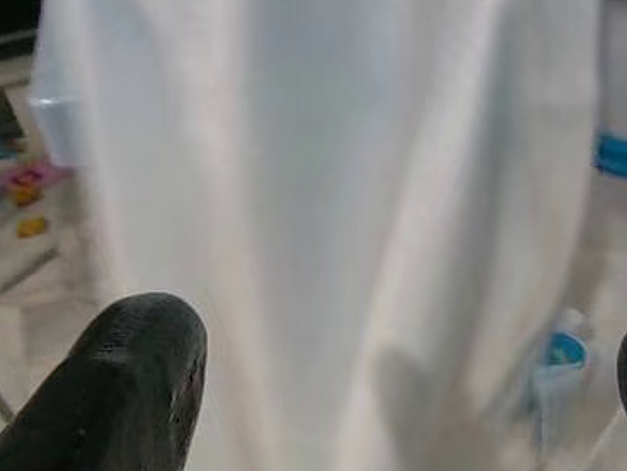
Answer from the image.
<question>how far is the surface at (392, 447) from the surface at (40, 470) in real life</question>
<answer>distance from the surface at (40, 470) to the surface at (392, 447) is roughly 6.5 in</answer>
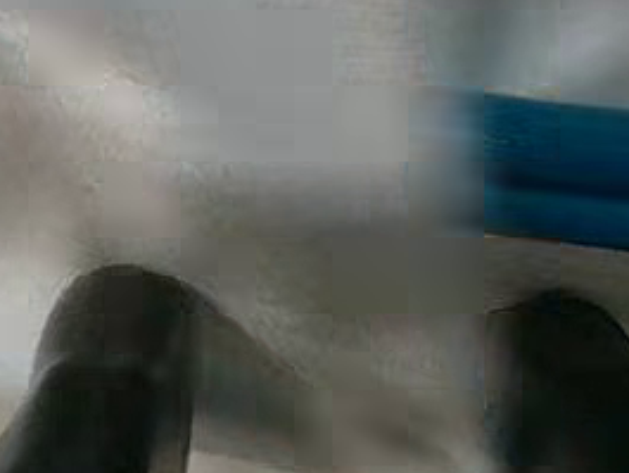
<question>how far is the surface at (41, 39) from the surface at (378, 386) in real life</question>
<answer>distance from the surface at (378, 386) to the surface at (41, 39) is roughly 1.8 in</answer>
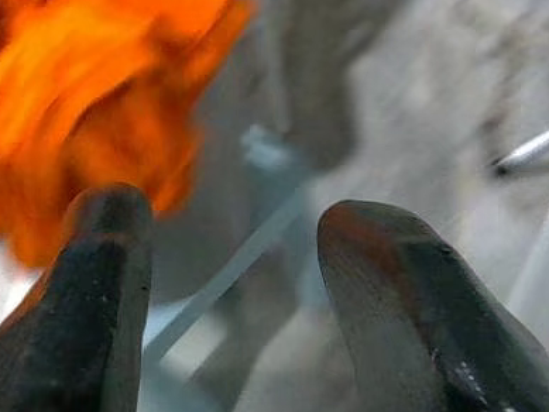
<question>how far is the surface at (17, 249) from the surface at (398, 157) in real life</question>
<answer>distance from the surface at (398, 157) to the surface at (17, 249) is roughly 27.8 in</answer>
